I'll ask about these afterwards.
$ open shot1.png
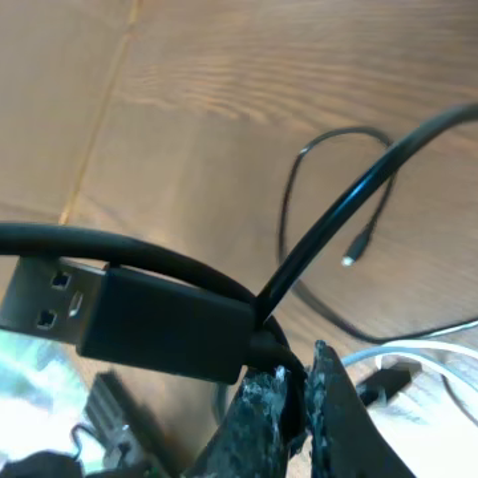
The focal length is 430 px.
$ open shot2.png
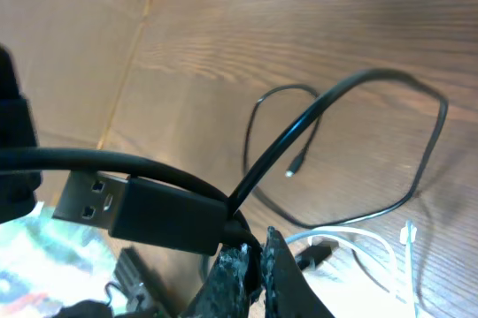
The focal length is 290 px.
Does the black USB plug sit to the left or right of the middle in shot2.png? left
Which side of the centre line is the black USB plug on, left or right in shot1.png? left
